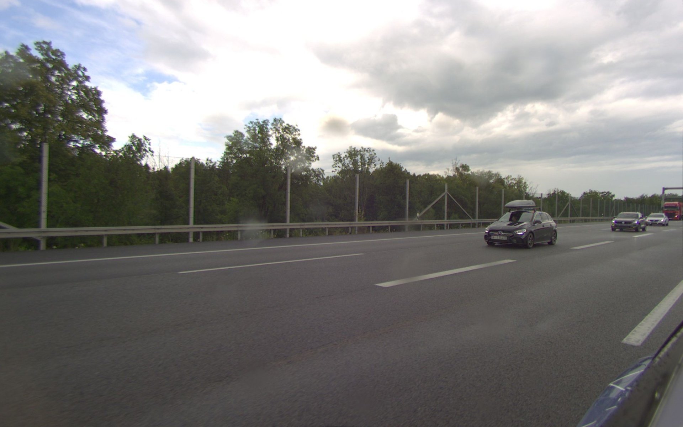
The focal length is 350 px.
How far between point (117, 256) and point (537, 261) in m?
12.6

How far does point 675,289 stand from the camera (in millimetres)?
6639

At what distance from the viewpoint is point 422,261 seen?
1011 cm

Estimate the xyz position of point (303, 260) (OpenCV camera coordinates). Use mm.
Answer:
(-959, 1406, 10137)

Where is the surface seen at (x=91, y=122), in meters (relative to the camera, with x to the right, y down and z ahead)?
(-23.92, -8.15, 34.44)

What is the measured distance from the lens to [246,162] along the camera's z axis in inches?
1813

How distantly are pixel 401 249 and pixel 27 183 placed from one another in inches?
1248

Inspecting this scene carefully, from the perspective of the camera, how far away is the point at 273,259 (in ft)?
34.0

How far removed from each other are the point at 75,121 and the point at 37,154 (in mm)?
4818

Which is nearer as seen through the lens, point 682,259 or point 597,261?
point 597,261

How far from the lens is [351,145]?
76.0 m

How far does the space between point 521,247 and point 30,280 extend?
15287 millimetres

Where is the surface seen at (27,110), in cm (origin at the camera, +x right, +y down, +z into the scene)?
(-2524, -779, 2881)

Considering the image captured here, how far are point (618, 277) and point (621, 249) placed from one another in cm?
748

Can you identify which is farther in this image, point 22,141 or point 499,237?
point 22,141

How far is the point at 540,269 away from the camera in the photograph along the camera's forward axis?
8.98 m

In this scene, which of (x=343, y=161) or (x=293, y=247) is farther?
(x=343, y=161)

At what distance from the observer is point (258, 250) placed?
12.7 meters

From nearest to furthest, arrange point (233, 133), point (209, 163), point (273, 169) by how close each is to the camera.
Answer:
point (273, 169) → point (233, 133) → point (209, 163)

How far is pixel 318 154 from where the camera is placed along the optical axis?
47.9 m

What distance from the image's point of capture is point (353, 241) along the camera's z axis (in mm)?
16258

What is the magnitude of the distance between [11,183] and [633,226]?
162 ft

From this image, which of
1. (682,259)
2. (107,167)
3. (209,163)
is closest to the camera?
(682,259)
